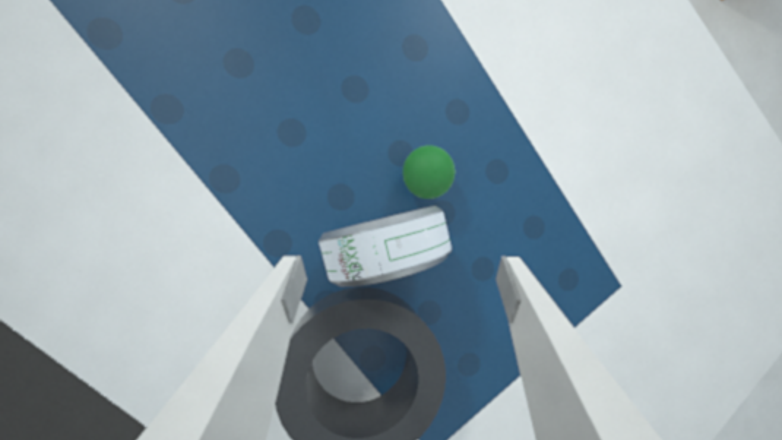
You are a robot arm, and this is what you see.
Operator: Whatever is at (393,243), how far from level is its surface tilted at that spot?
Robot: approximately 0 degrees
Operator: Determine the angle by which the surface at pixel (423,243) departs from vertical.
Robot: approximately 66 degrees
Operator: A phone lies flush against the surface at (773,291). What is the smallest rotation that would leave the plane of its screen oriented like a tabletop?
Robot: approximately 0 degrees
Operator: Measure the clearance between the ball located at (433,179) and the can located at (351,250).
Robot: approximately 0.4 inches
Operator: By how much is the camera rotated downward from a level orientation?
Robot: approximately 82 degrees
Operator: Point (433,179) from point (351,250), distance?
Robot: approximately 3.3 inches
